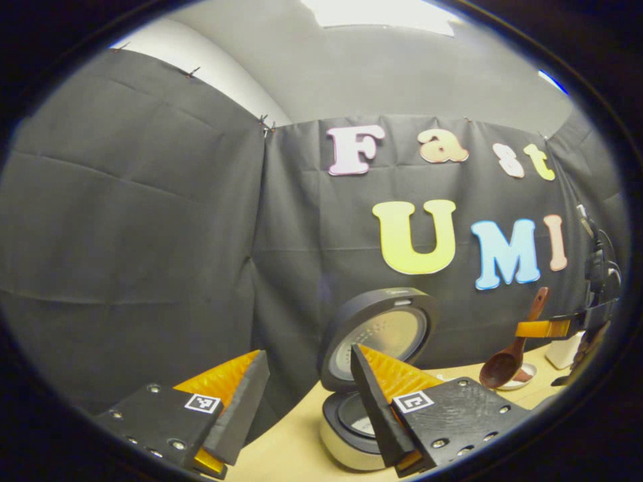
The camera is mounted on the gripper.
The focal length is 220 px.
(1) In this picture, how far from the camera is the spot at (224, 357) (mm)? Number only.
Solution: 661
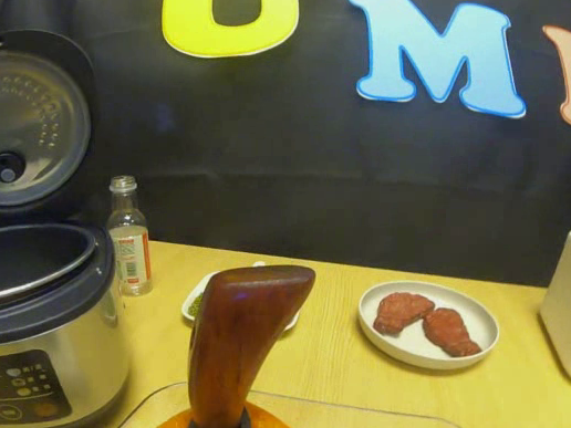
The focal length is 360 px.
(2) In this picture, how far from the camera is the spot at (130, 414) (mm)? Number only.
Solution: 263
